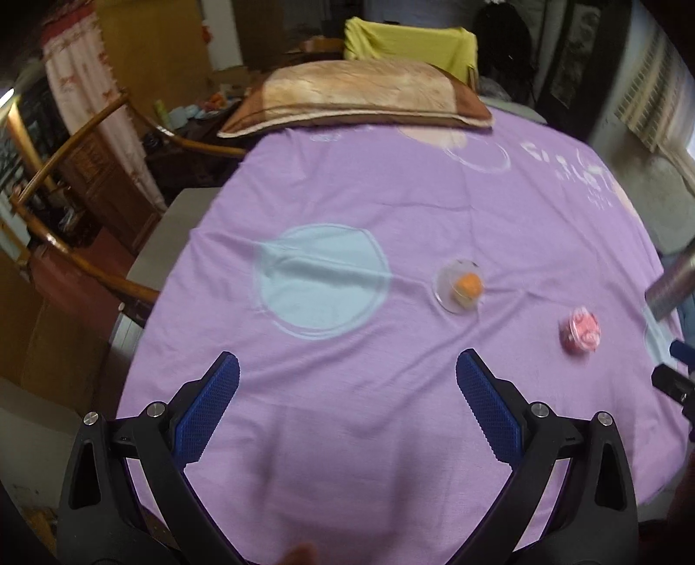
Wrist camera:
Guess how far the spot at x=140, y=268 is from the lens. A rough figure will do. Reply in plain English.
Judging by eye, the spot at x=140, y=268 is 645 mm from the camera.
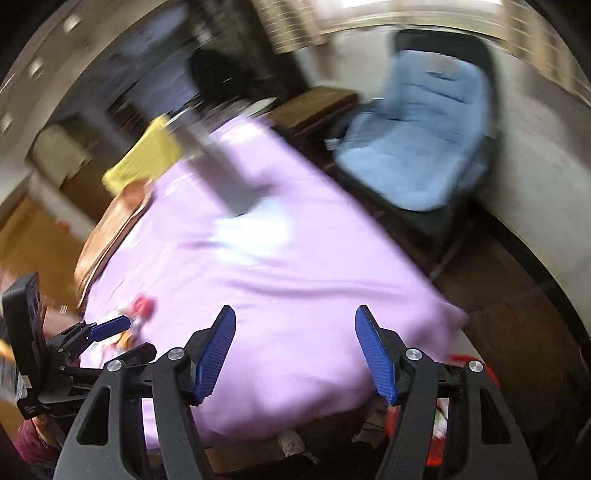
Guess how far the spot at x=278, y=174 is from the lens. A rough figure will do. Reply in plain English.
Judging by eye, the spot at x=278, y=174 is 401 mm from the camera.
